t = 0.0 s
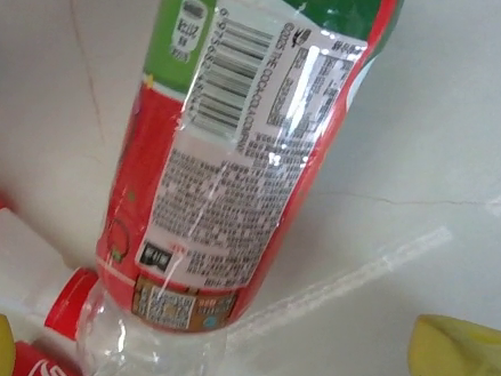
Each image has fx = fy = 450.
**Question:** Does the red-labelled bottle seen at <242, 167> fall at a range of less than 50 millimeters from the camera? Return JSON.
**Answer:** {"estimate": false}

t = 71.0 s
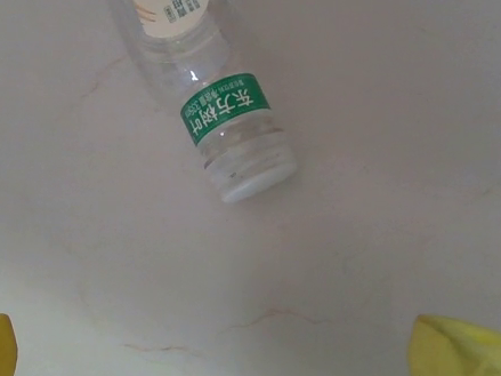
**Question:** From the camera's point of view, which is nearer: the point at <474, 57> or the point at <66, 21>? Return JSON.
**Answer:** {"estimate": "point at <474, 57>"}

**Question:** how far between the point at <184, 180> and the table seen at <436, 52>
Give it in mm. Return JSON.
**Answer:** {"estimate_mm": 144}

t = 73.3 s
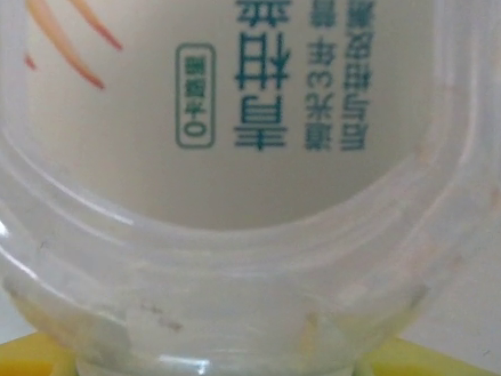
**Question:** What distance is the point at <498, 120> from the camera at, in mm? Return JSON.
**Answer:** {"estimate_mm": 174}

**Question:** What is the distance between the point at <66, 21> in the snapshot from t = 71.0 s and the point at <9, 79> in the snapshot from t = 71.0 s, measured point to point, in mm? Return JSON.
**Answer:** {"estimate_mm": 52}

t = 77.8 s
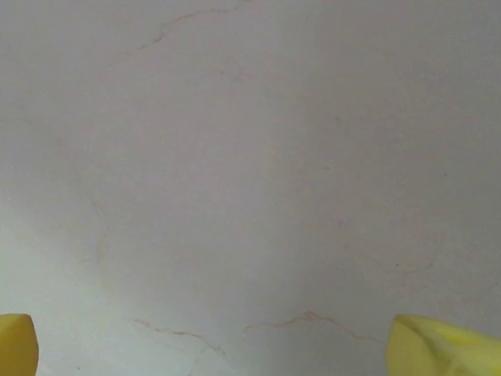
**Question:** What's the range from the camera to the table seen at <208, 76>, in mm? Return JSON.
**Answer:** {"estimate_mm": 233}

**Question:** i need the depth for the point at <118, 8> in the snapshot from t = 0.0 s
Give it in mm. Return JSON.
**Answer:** {"estimate_mm": 170}

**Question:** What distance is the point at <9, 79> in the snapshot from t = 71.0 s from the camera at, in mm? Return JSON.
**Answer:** {"estimate_mm": 270}

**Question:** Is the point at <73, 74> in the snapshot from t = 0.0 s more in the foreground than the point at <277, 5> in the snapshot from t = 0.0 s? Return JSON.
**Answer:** {"estimate": false}

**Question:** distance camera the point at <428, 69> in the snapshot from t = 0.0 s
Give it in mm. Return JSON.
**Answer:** {"estimate_mm": 154}

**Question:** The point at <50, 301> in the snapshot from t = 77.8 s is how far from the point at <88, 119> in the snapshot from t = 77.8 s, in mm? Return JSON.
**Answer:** {"estimate_mm": 98}

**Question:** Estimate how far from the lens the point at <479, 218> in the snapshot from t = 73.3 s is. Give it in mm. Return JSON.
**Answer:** {"estimate_mm": 171}

